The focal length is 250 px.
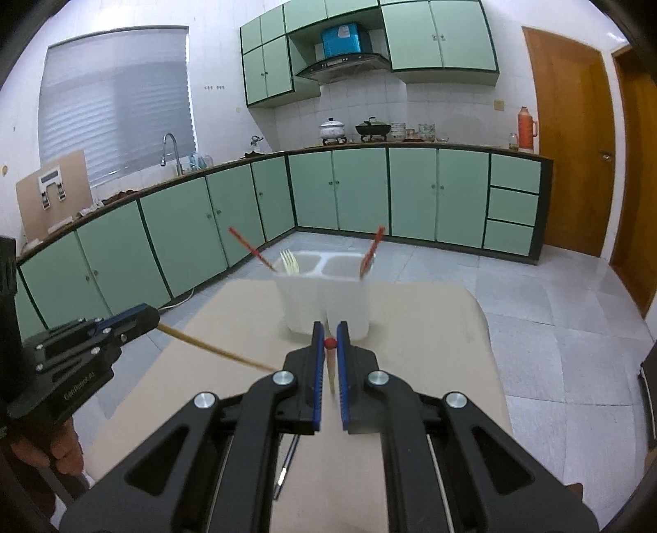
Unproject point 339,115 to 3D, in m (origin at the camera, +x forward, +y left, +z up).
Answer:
(2.145, -0.092, 1.499)

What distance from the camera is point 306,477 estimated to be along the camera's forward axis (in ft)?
0.662

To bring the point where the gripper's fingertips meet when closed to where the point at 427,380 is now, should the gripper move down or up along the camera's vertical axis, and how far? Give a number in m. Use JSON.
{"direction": "down", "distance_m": 0.116}

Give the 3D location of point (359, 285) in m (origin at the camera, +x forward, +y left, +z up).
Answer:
(0.337, -0.040, -0.023)

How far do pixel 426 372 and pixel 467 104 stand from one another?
216.1 centimetres

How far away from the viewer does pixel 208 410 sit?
60 millimetres

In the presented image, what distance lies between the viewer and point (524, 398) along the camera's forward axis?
63.1cm

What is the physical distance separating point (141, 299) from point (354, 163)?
175.7cm

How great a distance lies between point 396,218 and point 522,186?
0.977m

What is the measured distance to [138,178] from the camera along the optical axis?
1422 mm

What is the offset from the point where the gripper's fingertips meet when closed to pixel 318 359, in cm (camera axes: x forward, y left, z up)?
(-3.6, 0.6, 0.1)

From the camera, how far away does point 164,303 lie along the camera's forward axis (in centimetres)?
134.7

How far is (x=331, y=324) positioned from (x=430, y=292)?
222 mm

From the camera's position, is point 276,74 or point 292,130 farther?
point 292,130

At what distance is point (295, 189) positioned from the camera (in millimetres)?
2196

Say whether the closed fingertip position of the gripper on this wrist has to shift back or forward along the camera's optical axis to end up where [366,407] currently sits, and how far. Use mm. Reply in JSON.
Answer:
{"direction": "back", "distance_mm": 57}

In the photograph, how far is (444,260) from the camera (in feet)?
5.259

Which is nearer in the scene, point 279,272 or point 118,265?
point 279,272

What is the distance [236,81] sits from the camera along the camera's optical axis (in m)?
1.902

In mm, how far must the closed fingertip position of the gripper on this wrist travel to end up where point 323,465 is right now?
200

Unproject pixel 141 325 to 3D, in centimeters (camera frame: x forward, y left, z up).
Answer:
(14.1, 13.6, -4.1)

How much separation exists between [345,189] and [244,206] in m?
0.797

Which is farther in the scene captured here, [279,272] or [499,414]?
[279,272]

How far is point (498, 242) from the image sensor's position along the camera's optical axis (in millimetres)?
1480

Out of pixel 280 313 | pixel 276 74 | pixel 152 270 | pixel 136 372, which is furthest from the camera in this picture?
pixel 276 74

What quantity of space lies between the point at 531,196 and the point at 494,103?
889 mm

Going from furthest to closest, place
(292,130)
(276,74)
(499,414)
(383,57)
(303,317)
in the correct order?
(292,130), (276,74), (383,57), (303,317), (499,414)
